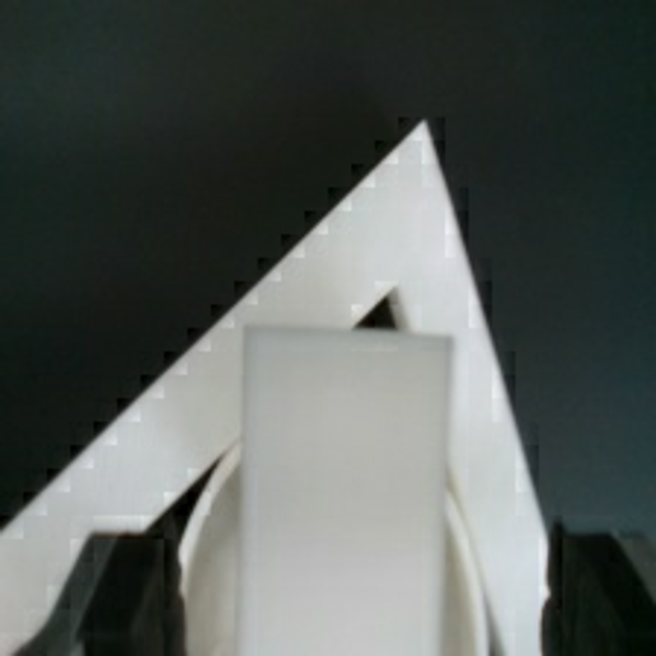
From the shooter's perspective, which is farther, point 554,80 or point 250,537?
point 554,80

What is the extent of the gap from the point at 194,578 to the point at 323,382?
0.244ft

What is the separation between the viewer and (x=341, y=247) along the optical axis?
13.6cm

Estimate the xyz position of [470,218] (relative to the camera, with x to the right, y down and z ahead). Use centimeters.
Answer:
(5.0, -2.1, 16.9)

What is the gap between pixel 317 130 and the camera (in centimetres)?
16.5

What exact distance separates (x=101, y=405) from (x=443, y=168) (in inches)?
5.18

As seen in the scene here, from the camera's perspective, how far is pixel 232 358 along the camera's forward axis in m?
0.135

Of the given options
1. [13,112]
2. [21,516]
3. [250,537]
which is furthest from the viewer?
[13,112]

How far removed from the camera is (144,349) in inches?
6.50

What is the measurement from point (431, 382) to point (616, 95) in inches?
4.73

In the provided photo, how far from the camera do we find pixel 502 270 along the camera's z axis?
17.0 centimetres

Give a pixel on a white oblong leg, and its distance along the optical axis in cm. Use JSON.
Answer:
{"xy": [347, 470], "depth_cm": 10.1}

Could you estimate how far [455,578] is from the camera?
0.489ft

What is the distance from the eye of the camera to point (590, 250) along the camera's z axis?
0.171m

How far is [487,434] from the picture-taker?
14.1 centimetres

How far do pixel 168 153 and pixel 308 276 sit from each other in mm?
63

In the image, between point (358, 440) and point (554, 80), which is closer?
point (358, 440)

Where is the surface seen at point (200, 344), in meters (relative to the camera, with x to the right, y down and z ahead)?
(-0.038, 0.004, 0.135)
